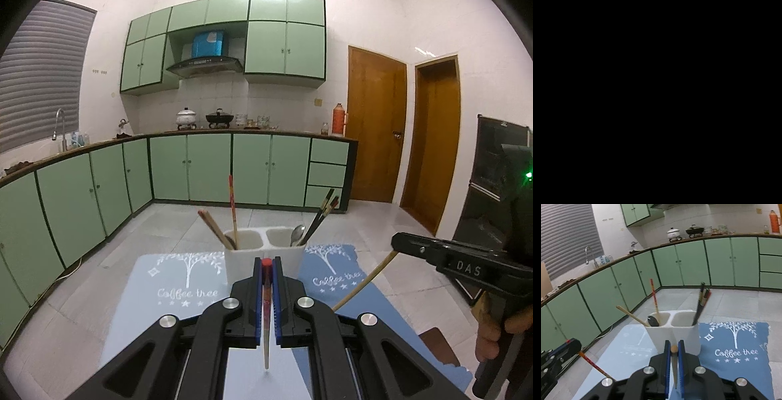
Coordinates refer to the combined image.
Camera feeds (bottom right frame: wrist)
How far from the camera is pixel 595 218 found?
5.913ft

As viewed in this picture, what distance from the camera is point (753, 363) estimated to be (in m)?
0.270

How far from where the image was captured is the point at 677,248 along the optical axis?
1.911 m

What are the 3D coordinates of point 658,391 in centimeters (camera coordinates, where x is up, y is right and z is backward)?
(-4.8, -0.3, -6.1)

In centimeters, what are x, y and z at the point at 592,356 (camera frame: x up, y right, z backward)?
(-59.1, -79.1, -127.3)

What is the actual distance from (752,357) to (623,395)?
1.214 ft

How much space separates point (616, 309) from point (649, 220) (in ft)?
6.038

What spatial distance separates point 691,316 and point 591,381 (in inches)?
16.23

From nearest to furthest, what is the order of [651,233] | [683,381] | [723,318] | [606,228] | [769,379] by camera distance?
[683,381], [769,379], [723,318], [606,228], [651,233]

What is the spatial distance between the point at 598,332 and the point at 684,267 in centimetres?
155.2

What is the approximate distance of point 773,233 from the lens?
1.071 meters

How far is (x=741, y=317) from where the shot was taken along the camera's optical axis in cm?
117.7

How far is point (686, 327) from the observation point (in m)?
0.314

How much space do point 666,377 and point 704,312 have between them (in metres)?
1.468

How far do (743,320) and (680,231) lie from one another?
1936 mm

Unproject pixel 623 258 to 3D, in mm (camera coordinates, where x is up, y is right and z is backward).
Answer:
(623, -542, -1766)

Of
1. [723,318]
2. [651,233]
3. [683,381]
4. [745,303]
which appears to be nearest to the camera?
[683,381]

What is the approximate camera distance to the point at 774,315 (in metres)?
1.005

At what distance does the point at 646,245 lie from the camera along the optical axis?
282.1 centimetres

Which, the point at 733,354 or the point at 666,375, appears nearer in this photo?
the point at 666,375

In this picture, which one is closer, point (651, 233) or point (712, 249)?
point (712, 249)

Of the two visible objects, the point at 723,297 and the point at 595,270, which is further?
the point at 723,297

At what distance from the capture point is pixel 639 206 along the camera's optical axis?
1.951 m
